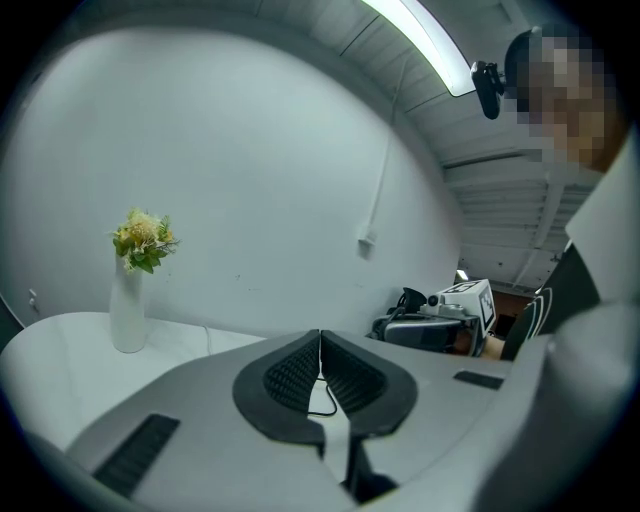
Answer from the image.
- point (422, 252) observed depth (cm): 113.4
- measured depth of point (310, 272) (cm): 66.0
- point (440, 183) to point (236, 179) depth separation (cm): 79.7
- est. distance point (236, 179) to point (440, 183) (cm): 186.3
